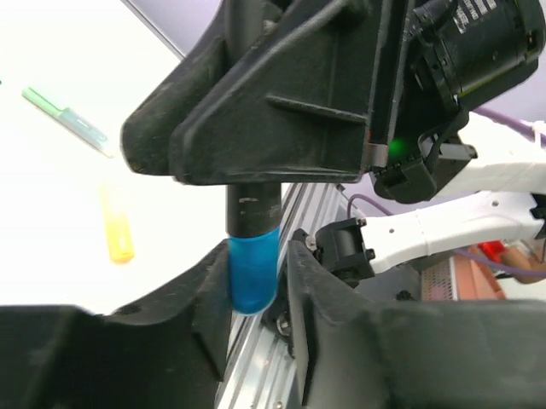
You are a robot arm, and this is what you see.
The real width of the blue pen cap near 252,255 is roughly 1.8 centimetres.
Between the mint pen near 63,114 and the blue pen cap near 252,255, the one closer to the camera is the blue pen cap.
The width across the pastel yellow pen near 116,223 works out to 2.4 centimetres.
